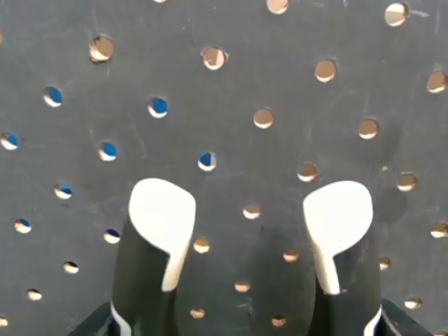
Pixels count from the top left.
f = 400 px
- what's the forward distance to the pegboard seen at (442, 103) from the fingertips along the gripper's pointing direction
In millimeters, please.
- Around 27 mm to go.
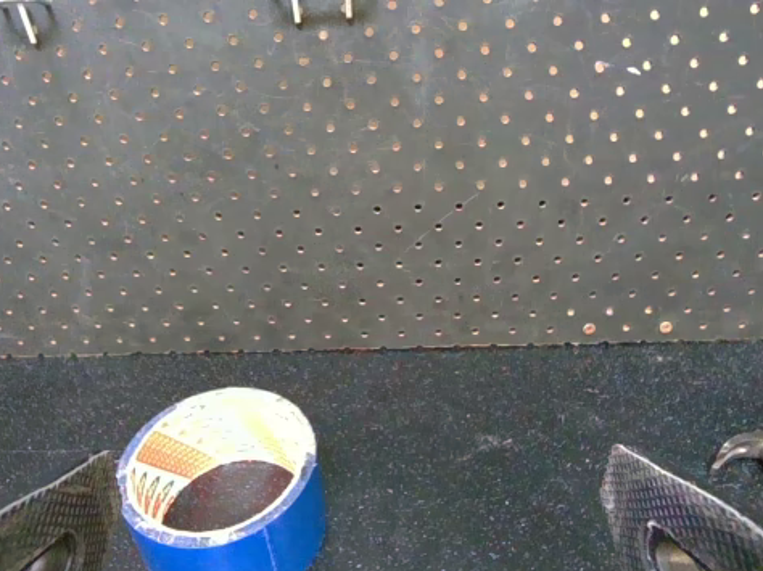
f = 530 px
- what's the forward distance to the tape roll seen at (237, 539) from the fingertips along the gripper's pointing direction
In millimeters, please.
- Around 62 mm to go.
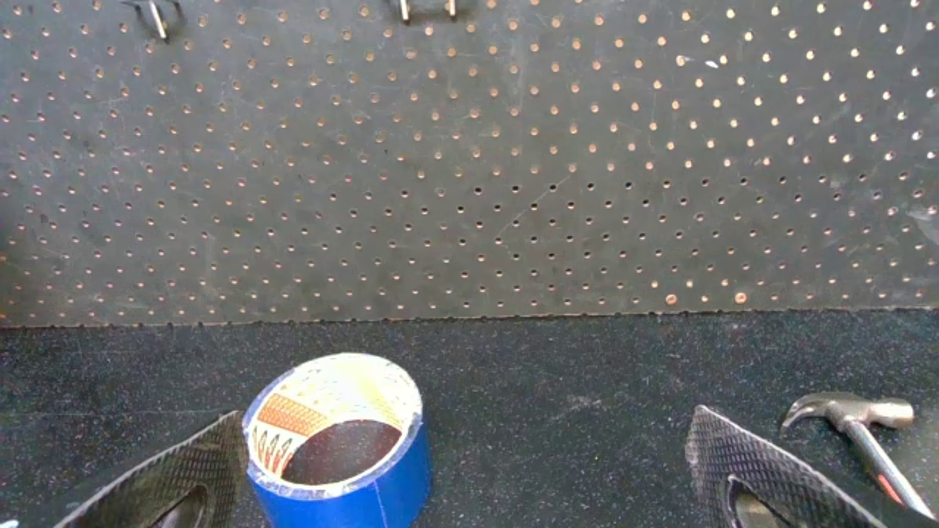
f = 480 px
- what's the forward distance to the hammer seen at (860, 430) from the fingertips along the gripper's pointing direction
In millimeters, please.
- Around 114 mm to go.
